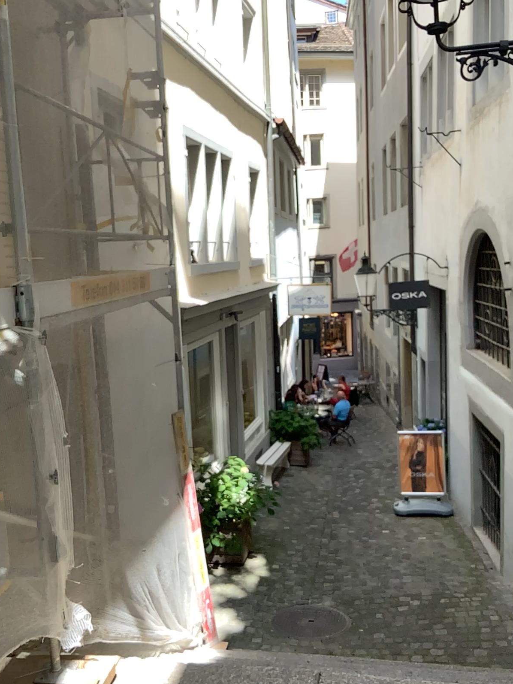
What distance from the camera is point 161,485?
4102 mm

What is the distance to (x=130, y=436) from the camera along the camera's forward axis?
151 inches

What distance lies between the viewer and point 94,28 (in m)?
3.52

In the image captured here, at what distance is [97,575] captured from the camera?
350cm

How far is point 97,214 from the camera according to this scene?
3484mm

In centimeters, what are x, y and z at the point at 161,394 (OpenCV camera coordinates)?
(-58, 32, 419)

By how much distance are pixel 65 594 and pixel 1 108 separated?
1939 mm

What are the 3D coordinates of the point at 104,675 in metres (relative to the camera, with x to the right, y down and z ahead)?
(-0.65, 1.42, 2.90)

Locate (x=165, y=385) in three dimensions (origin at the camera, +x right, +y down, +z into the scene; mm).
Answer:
(-566, 269, 4248)

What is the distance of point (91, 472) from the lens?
11.2 feet

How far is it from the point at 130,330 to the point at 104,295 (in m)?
0.39

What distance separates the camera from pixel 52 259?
9.65ft

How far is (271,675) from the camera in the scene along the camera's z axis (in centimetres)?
294

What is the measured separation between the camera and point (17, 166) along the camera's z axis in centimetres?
261
